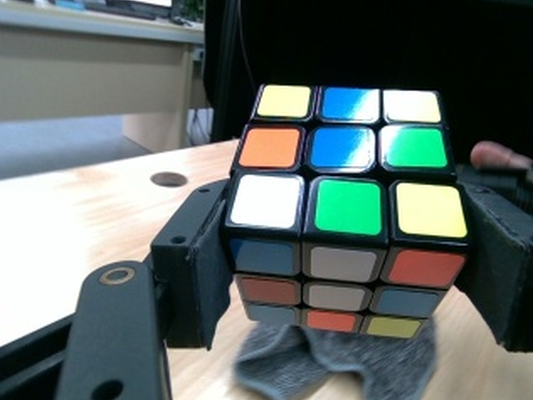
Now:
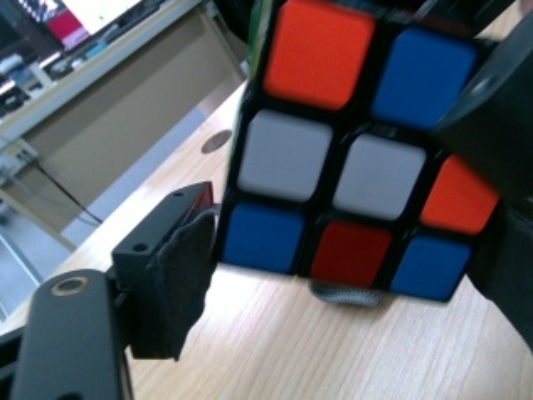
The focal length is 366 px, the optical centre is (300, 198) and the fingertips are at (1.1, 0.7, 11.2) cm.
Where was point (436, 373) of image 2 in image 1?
out of view
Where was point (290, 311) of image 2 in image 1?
[198, 376]
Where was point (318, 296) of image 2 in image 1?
[236, 371]
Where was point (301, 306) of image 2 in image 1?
[212, 375]
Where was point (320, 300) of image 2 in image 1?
[235, 376]
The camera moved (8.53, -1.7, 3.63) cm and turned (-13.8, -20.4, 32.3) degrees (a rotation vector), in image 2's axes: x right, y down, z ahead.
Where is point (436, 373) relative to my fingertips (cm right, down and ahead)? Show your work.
In image 1: out of view, so can't triangulate
Depth ≈ 17.1 cm
Right of the camera = (x − centre x) × depth ÷ focal length = (436 − 300) × 17.1 ÷ 366 = 6.4 cm
Down from the camera = (y − centre y) × depth ÷ focal length = (373 − 198) × 17.1 ÷ 366 = 8.2 cm
From the fingertips = (right, down, depth) − fingertips = (6.4, 8.2, 17.1) − (1.1, 0.7, 11.2) = (5.3, 7.5, 5.9) cm
Would the fingertips close on that exact spot? no
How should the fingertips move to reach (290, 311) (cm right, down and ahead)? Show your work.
In image 1: (198, 376)
Lens distortion: small
With the camera's turn undone = (198, 376) rotated by (13.8, 20.4, -32.3) degrees = (406, 270)
Shift in x = 406 − 290 = 116 px
Pixels from centre = 406 − 300 = 106 px
Depth = (focal length × move right − pixels from centre × move ahead) ÷ shift = (366 × 8.53 − 106 × 3.63) ÷ 116 = (3121.98 − 384.78) ÷ 116 = 2737.2 ÷ 116 = 23.6 cm
Right of the camera = (x − centre x) × depth ÷ focal length = (290 − 300) × 23.6 ÷ 366 = -0.6 cm
Down from the camera = (y − centre y) × depth ÷ focal length = (311 − 198) × 23.6 ÷ 366 = 7.3 cm
From the fingertips = (right, down, depth) − fingertips = (-0.6, 7.3, 23.6) − (1.1, 0.7, 11.2) = (-1.7, 6.6, 12.4) cm
Would the fingertips close on that exact spot? no
